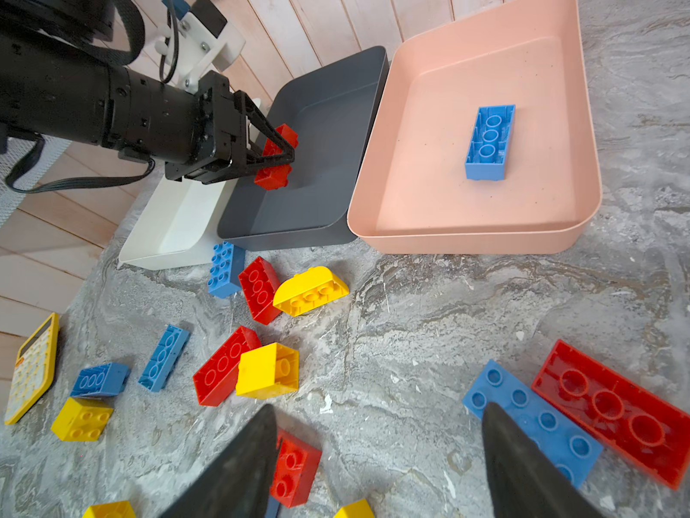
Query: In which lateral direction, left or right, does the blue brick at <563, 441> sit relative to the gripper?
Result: Right.
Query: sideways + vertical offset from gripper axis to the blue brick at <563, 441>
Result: Right 3.9 in / down 2.4 in.
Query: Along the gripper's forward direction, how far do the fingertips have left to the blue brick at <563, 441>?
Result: About 1.2 in.
